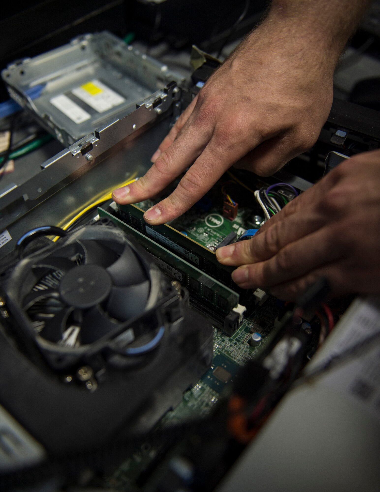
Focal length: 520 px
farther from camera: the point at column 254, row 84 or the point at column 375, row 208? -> The point at column 254, row 84
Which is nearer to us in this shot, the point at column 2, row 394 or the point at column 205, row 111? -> The point at column 2, row 394
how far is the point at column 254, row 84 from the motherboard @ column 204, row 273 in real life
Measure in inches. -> 5.5in
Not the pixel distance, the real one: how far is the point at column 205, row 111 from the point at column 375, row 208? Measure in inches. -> 5.8in
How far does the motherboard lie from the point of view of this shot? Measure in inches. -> 13.0in
